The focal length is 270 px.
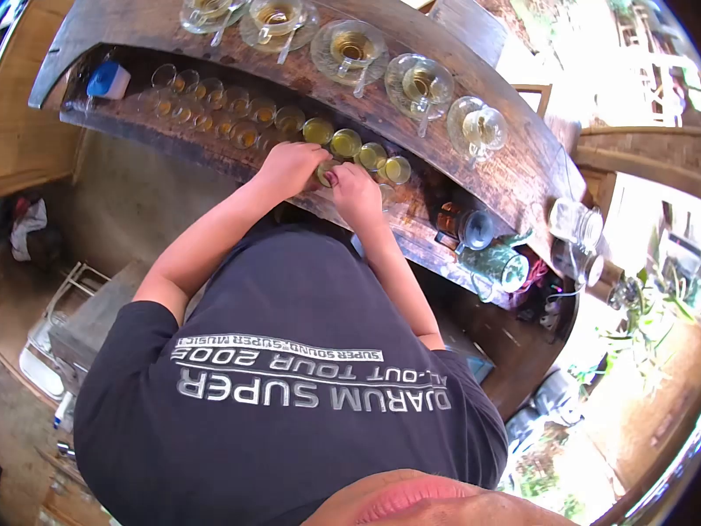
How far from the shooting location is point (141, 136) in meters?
0.46

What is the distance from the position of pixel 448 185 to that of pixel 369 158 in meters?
0.24

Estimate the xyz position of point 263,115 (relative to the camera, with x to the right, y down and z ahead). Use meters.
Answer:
(-0.192, -0.337, 0.529)

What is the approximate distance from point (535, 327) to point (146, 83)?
5.341 ft

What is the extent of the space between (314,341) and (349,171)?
0.32m

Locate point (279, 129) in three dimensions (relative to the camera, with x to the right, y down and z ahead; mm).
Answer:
(-146, -282, 508)

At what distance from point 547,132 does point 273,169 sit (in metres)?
0.93

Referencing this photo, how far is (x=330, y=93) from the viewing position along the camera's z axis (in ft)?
1.35

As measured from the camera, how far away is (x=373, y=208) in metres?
0.48

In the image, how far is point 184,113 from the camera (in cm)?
47.2

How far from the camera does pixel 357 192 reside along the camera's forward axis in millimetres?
459

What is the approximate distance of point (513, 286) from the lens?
59.1 centimetres

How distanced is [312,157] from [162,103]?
0.41 m

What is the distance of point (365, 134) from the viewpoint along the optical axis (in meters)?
0.58

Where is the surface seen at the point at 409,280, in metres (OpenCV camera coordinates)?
(0.111, 0.032, 0.499)

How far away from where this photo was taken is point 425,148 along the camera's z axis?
0.48 metres

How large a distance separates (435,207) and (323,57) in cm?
47.2

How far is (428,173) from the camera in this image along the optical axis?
2.155 feet
